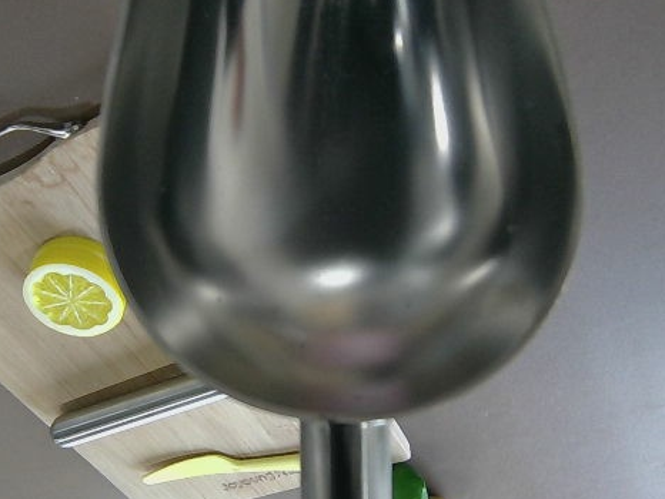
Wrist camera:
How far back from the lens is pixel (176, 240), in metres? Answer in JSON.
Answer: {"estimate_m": 0.122}
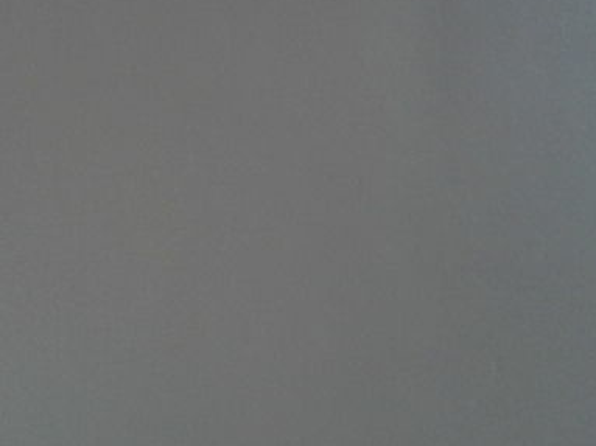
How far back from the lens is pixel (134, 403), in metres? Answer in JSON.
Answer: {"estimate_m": 0.339}
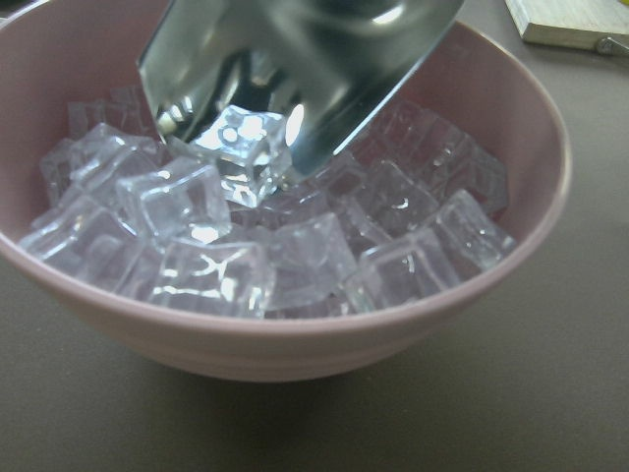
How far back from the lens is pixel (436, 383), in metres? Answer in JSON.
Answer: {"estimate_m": 0.200}
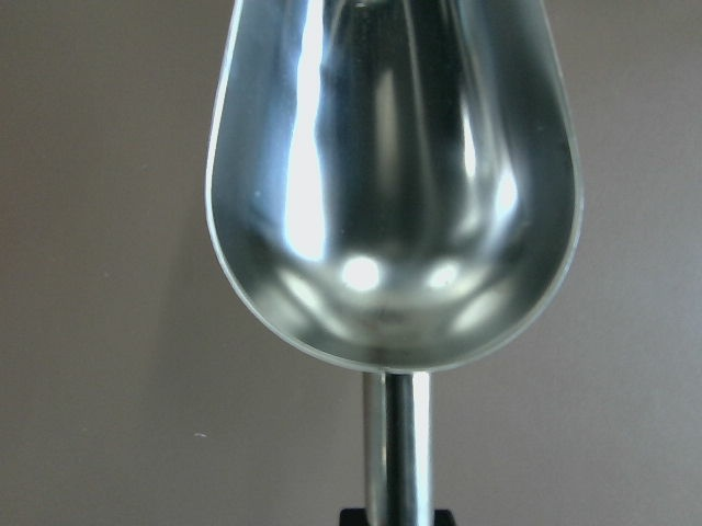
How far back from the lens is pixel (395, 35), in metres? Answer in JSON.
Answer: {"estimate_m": 0.136}
